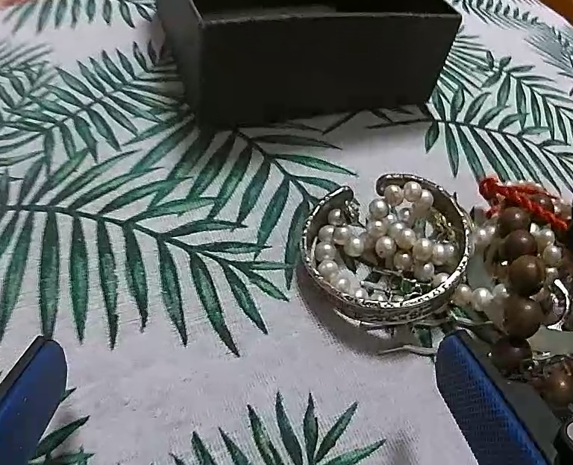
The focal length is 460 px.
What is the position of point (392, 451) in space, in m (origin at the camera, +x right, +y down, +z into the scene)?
(0.034, 0.069, 0.132)

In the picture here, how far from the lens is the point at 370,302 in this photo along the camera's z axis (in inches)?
5.88

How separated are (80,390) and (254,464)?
0.058 m

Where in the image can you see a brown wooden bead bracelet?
(525, 276)

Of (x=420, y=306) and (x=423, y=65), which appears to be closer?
(x=420, y=306)

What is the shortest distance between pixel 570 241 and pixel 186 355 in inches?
5.49

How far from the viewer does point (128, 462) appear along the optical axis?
0.387 ft

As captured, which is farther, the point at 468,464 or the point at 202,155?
the point at 202,155

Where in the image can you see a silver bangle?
(383, 258)

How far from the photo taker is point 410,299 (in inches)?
5.99

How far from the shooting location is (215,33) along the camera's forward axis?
0.156 metres

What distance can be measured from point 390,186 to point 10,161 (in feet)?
0.530

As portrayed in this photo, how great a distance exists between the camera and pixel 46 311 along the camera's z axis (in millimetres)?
140

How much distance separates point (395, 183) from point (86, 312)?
4.78 inches

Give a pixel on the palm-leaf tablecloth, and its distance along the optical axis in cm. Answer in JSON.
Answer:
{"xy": [119, 299], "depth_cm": 14.8}

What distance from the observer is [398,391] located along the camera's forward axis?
144mm

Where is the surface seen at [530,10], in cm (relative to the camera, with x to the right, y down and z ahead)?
(24.7, -21.4, 37.0)

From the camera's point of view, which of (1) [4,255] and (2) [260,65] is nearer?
(1) [4,255]

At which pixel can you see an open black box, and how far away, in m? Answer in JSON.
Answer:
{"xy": [298, 23], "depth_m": 0.165}

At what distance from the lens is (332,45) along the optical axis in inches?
7.12

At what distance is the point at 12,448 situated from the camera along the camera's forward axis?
74mm
